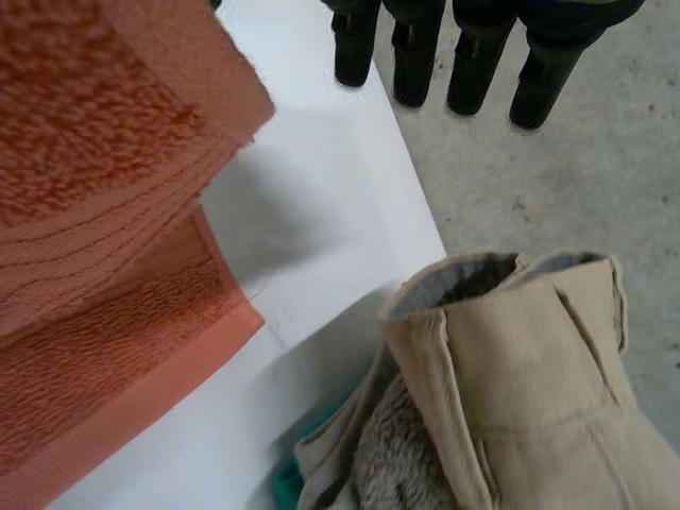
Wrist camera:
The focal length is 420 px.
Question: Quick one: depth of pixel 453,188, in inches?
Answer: About 21.7 inches

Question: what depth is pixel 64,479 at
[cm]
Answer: About 12.4 centimeters

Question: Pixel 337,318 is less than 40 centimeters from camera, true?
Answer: Yes

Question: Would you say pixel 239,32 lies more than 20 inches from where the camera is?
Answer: No

